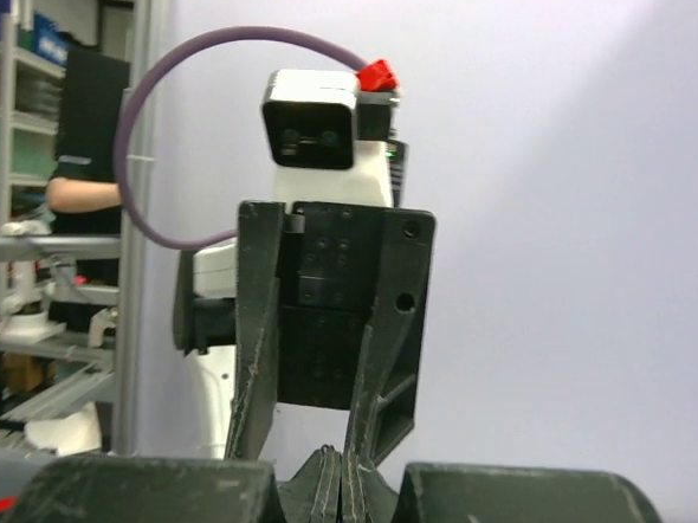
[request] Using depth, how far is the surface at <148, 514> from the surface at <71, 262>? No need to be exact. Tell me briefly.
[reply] Best guess: 907 mm.
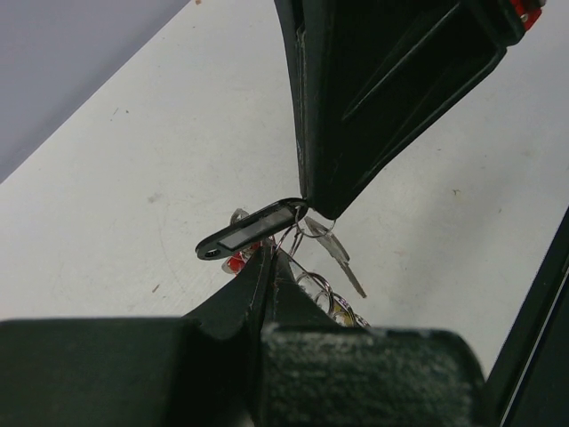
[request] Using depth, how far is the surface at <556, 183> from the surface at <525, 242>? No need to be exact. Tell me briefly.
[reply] Best guess: 84 mm.
